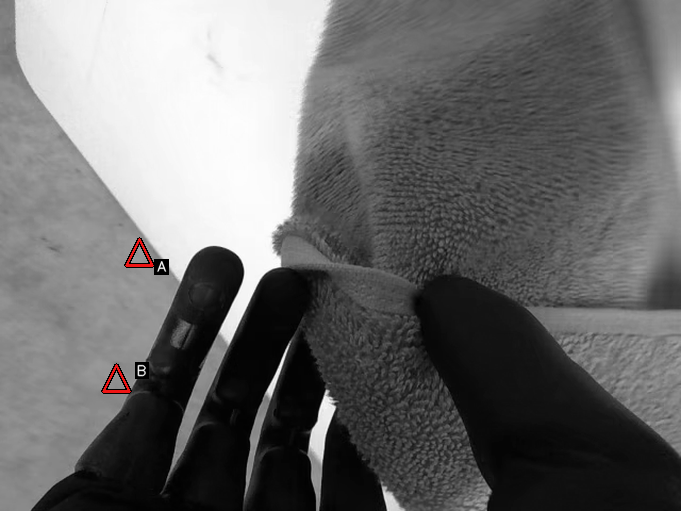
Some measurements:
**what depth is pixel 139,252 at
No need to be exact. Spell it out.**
sixty-three centimetres

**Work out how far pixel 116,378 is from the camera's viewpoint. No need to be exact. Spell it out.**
fifty-seven centimetres

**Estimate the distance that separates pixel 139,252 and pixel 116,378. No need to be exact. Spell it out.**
eighteen centimetres

